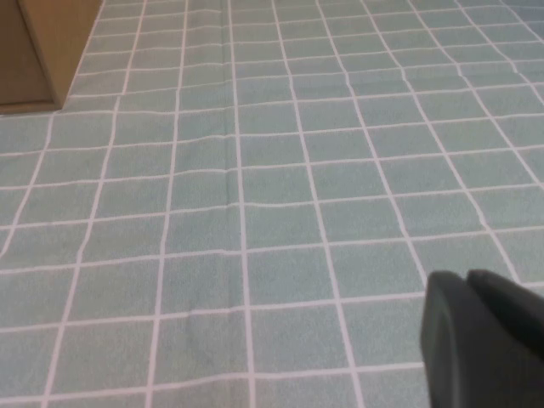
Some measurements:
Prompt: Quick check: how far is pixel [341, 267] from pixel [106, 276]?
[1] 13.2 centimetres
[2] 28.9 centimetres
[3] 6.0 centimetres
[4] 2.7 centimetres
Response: 1

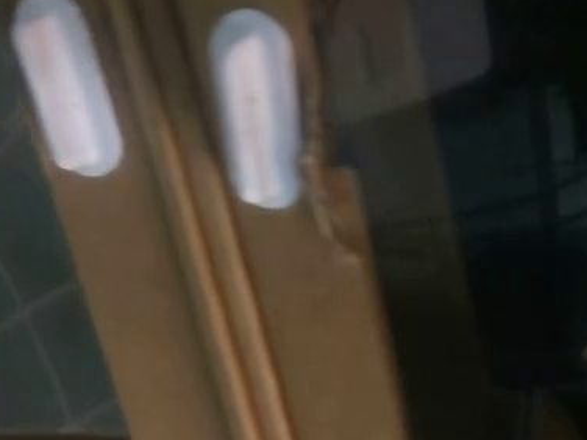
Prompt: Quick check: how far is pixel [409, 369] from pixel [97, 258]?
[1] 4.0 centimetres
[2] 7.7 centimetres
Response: 2

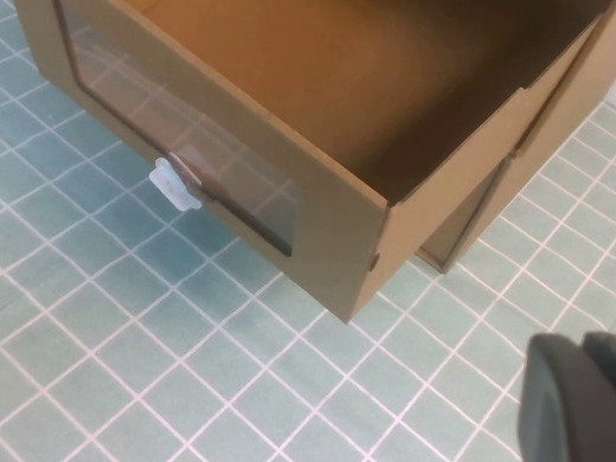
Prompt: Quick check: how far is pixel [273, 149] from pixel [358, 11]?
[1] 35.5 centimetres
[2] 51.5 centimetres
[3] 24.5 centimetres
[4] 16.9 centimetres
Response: 3

